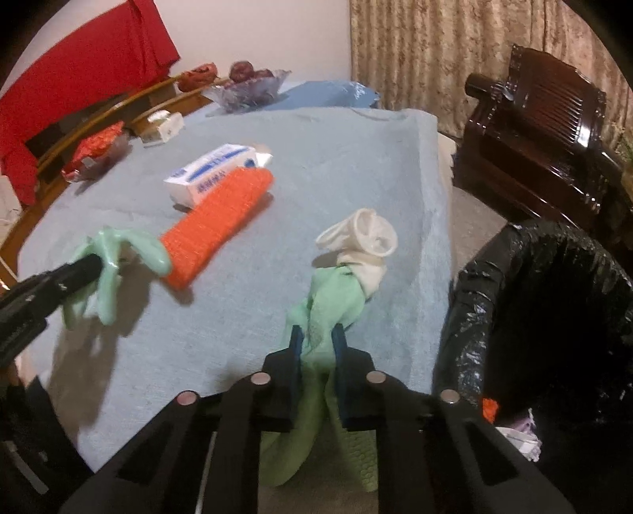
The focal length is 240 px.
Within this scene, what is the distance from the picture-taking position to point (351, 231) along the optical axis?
13.6 centimetres

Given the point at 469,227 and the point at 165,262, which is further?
the point at 469,227

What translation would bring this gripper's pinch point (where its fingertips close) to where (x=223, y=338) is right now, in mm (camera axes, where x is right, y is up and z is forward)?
(-61, -8, 15)

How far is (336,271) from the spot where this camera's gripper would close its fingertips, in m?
0.037

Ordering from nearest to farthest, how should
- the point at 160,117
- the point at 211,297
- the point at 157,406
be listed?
1. the point at 157,406
2. the point at 211,297
3. the point at 160,117

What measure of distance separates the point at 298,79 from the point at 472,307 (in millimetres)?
2282

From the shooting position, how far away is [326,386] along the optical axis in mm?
95

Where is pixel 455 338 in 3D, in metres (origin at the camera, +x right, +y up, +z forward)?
(0.071, -0.035, 0.106)

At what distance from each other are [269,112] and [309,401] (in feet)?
1.585

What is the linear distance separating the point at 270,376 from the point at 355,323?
0.072 metres

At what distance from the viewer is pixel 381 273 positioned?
5.38 inches

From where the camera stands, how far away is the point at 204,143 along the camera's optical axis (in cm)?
38.7

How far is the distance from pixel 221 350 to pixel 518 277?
0.233 m

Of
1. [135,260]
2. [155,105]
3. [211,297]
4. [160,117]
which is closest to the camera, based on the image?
[211,297]

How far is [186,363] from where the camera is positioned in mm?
134

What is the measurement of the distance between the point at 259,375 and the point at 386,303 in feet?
0.294

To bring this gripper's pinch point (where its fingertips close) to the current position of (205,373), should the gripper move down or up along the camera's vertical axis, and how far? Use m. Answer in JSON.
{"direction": "down", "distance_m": 0.028}

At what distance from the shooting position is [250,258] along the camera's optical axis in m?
0.185

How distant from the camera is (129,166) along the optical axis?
0.433 meters

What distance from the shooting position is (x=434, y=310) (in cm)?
12.6

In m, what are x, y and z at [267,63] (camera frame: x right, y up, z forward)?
(-0.387, 1.629, 1.375)

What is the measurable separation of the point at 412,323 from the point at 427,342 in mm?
14

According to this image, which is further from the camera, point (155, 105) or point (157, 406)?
point (155, 105)

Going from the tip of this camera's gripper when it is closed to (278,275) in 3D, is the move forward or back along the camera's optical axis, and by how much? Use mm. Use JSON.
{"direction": "forward", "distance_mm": 43}

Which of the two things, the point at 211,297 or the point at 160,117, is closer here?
the point at 211,297

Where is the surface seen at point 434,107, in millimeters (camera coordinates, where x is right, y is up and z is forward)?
(998, 1365, 1534)

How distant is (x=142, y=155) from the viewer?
0.456 m
